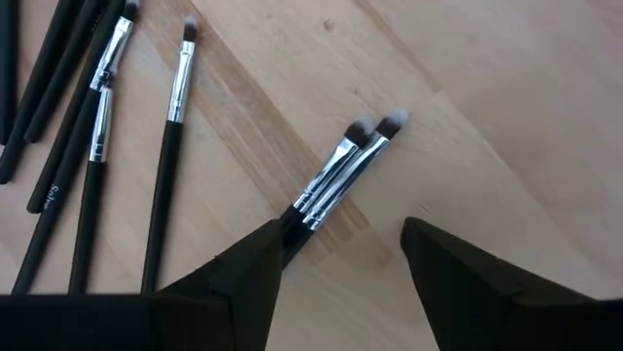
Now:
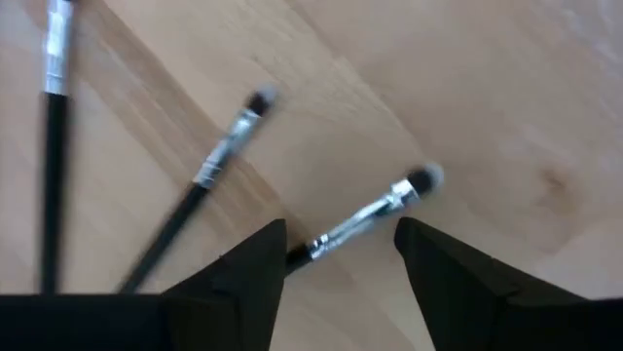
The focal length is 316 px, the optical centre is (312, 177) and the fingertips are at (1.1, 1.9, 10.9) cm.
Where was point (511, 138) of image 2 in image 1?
out of view
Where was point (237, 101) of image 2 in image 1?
[337, 133]
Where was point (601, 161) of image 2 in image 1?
out of view
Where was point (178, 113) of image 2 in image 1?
[279, 141]
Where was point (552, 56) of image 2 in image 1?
out of view
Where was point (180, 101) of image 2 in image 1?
[281, 130]
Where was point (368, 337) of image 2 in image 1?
out of view
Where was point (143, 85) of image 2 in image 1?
[248, 113]
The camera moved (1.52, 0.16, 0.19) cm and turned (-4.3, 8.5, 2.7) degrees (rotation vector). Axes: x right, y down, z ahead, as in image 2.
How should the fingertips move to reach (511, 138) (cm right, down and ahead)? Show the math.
In image 1: out of view, so can't triangulate
Depth ≈ 9.9 cm
Right of the camera = (x - centre x) · depth / focal length = (511 - 312) · 9.9 / 316 = 6.2 cm
Down from the camera = (y - centre y) · depth / focal length = (138 - 177) · 9.9 / 316 = -1.2 cm
From the fingertips = (right, down, depth) - fingertips = (6.2, -1.2, 9.9) - (1.1, 1.9, 10.9) = (5.1, -3.1, -1.0) cm
If I closed now, would that point be between the fingertips? no
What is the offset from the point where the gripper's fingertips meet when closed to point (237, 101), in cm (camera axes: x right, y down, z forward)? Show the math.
In image 1: (337, 133)
Lens distortion: small
With the camera's turn undone = (337, 133) rotated by (4.3, -8.5, -2.7) degrees = (287, 108)
Shift in x = 287 - 237 = 50 px
Pixels from centre = 287 - 312 = -25 px
Depth = (focal length · move right - pixels from centre · move ahead) / shift = (316 · 1.52 - (-25) · 0.19) / 50 = (480.32 - (-4.75)) / 50 = 485.07 / 50 = 9.7 cm
Right of the camera = (x - centre x) · depth / focal length = (237 - 312) · 9.7 / 316 = -2.3 cm
Down from the camera = (y - centre y) · depth / focal length = (101 - 177) · 9.7 / 316 = -2.3 cm
From the fingertips = (right, down, depth) - fingertips = (-2.3, -2.3, 9.7) - (1.1, 1.9, 10.9) = (-3.4, -4.2, -1.2) cm
If I closed now, would that point be between the fingertips? no
